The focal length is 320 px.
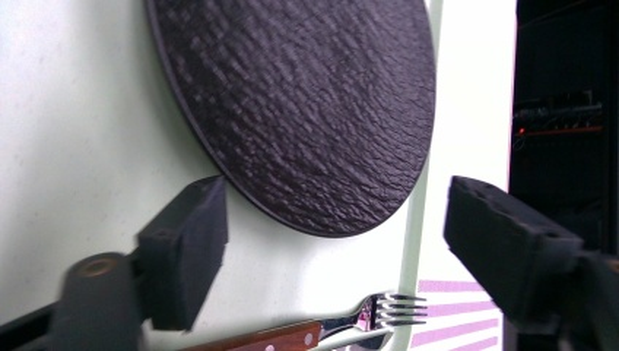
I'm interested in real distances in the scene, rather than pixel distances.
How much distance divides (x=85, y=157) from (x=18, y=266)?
37mm

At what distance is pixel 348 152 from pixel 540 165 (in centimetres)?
178.9

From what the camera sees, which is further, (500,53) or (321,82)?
(500,53)

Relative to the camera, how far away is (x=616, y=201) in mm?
955

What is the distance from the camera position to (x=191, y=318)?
0.231 ft

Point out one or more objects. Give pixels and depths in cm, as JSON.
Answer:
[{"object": "round black textured plate", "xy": [307, 94], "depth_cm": 16.1}, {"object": "fork", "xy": [380, 313], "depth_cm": 22.2}, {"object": "pale green tray", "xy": [72, 146], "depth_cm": 10.3}]

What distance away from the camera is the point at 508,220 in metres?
0.07

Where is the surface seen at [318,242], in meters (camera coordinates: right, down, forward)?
(0.006, 0.038, 0.182)

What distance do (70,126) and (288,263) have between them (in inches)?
4.39

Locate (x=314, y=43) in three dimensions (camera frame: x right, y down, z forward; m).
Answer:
(0.003, -0.069, 0.167)

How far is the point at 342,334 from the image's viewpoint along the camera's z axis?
0.19 meters

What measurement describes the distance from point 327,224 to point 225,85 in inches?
3.06

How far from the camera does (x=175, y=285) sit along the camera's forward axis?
0.212 ft

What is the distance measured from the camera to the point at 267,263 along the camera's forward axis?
157 millimetres

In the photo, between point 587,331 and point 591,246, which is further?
point 591,246

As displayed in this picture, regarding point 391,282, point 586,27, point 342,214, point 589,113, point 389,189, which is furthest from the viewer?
point 589,113

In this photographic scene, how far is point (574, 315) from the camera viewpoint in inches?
2.49

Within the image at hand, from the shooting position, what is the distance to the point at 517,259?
6.9 cm
